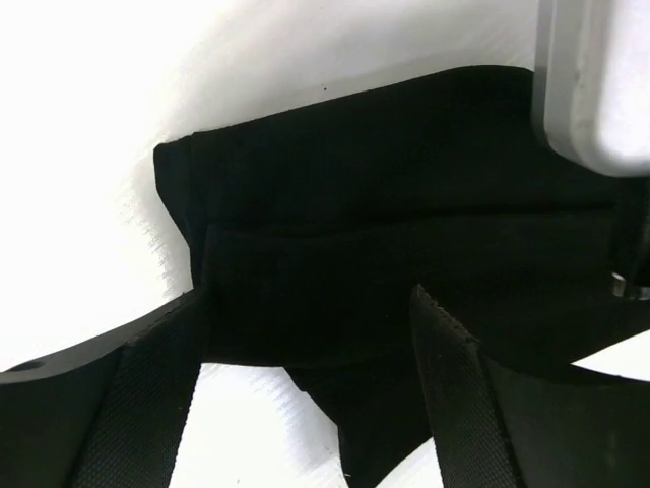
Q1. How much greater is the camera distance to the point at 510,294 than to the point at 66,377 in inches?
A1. 4.6 in more distance.

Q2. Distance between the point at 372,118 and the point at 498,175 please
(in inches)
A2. 2.5 in

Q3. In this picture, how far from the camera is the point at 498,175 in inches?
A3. 7.2 in.

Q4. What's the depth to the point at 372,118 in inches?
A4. 6.7 in.

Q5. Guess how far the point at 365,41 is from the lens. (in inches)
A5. Roughly 6.7 in.

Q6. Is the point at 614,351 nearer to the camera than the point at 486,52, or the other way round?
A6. the point at 486,52

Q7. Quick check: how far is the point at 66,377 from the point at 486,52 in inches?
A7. Somewhere around 7.9 in.

